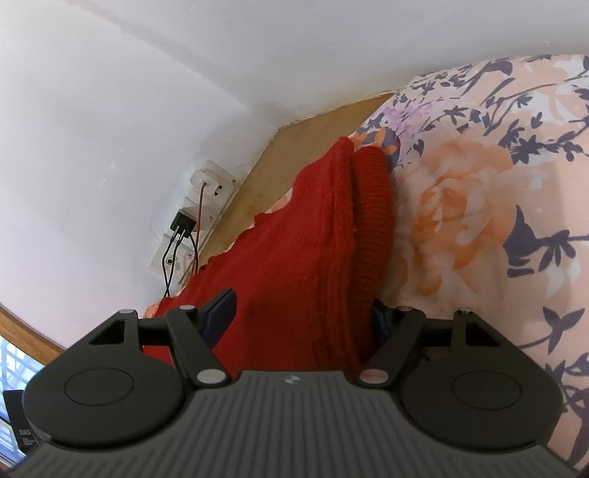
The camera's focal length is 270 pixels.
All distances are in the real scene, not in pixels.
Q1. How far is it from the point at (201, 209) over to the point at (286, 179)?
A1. Best guess: 23.6 centimetres.

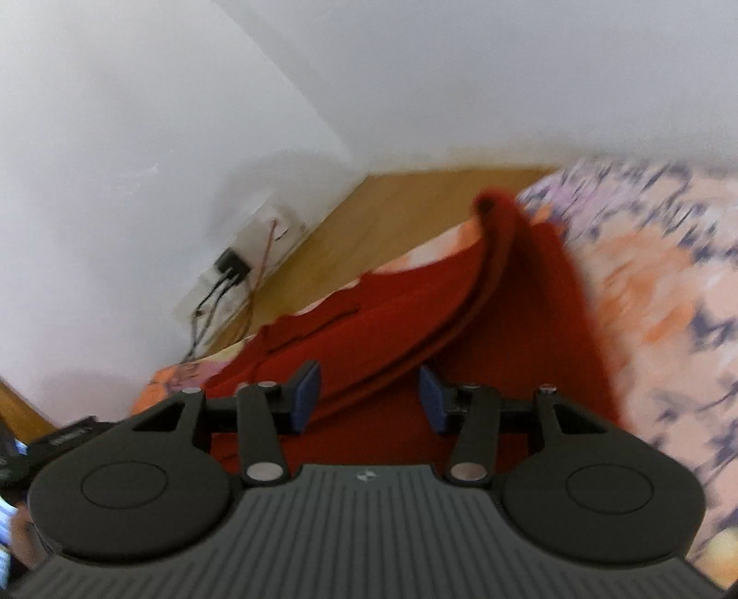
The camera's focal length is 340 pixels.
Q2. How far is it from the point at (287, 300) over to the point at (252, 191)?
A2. Best guess: 20.3 centimetres.

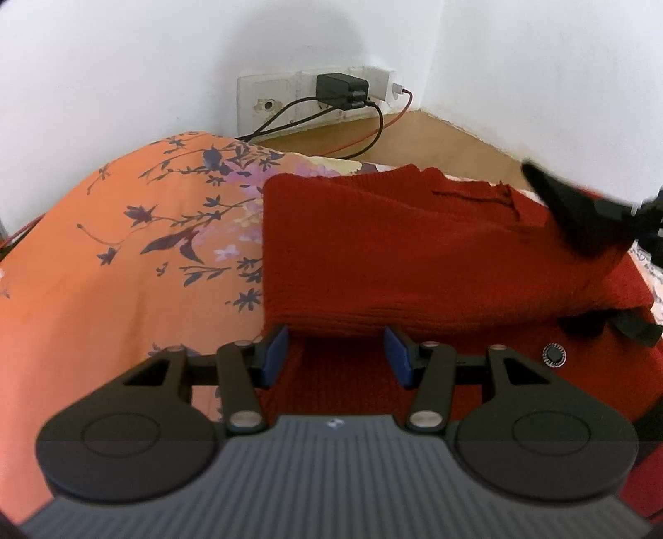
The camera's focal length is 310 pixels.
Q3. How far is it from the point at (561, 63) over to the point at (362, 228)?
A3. Best guess: 51.7 centimetres.

